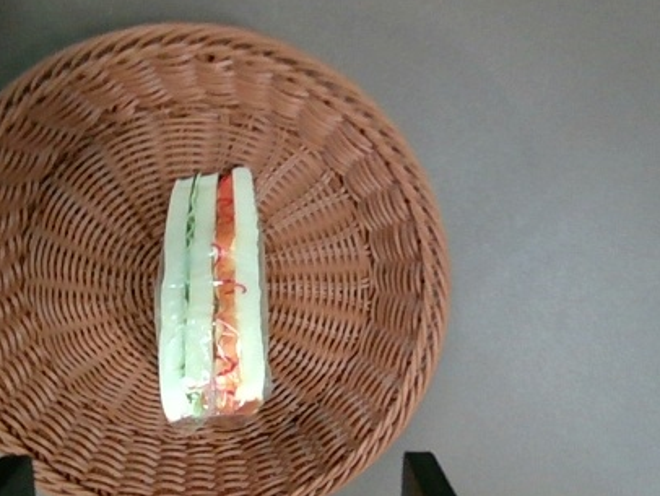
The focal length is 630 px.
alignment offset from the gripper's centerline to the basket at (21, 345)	Left 0.160m; down 0.042m
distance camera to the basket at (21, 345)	0.391m
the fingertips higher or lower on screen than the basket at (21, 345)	Lower
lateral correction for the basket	Left
